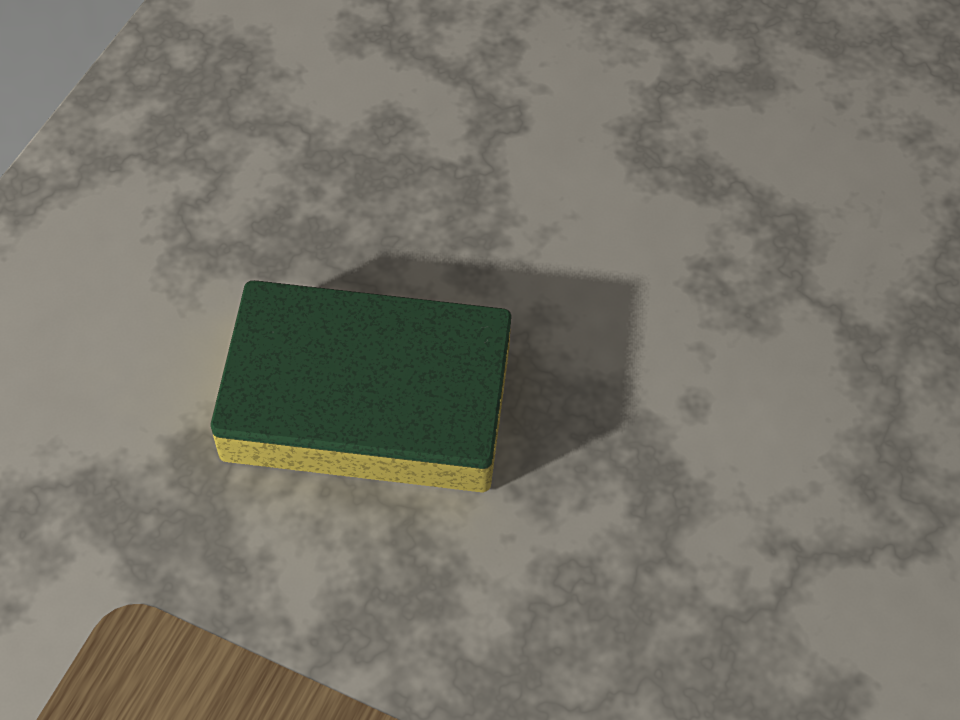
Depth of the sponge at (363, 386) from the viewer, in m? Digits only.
0.540
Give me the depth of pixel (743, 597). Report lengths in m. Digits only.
0.528
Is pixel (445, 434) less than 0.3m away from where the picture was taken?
No
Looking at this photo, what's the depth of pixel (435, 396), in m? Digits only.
0.538
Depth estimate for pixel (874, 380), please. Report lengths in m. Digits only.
0.574
